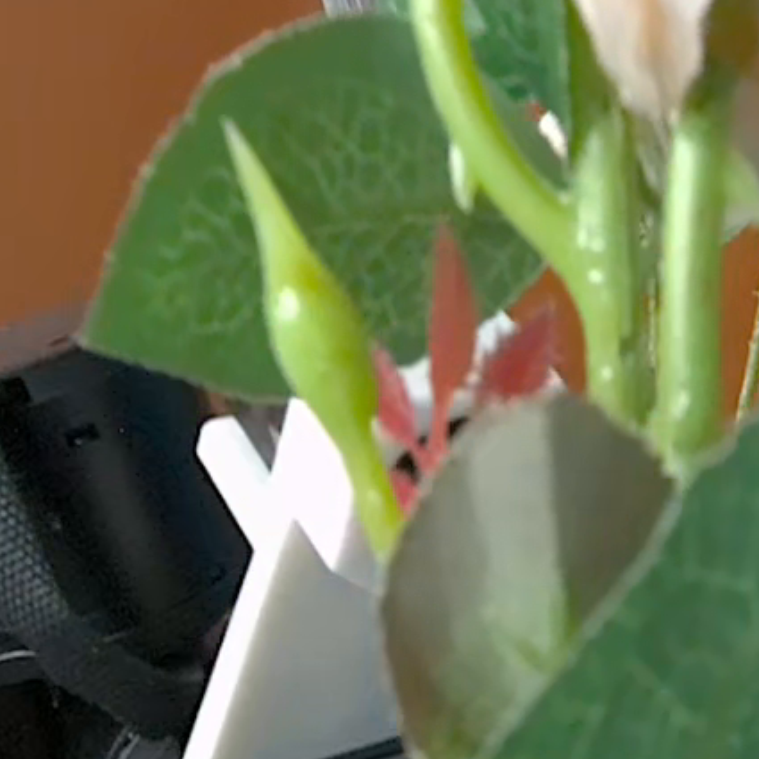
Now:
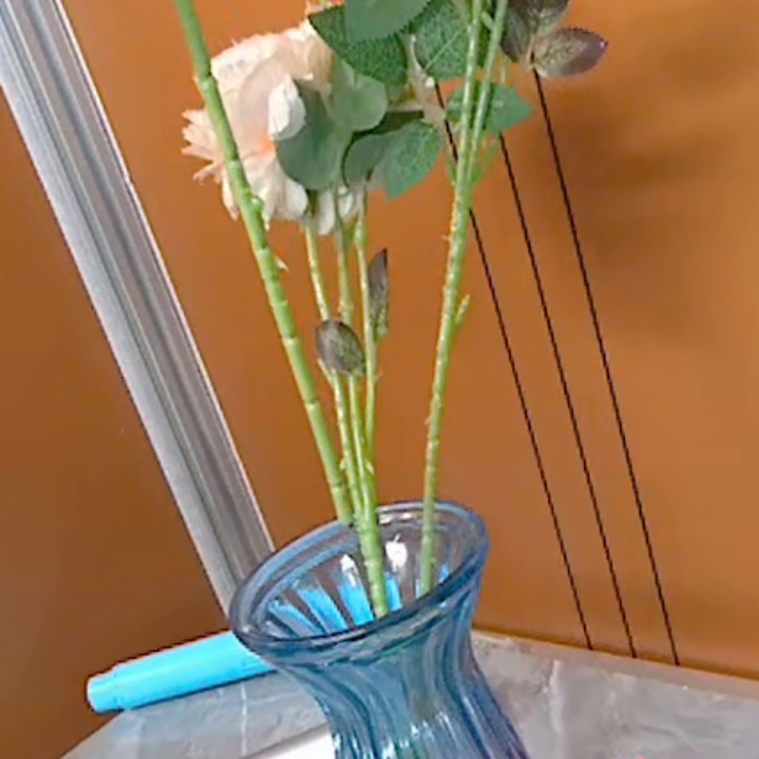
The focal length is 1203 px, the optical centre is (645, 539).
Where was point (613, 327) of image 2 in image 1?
out of view
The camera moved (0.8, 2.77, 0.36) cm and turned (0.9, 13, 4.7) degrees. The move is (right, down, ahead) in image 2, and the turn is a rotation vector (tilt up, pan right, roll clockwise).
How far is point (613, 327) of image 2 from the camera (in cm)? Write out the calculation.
In image 1: out of view, so can't triangulate
Estimated depth ≈ 70.0 cm
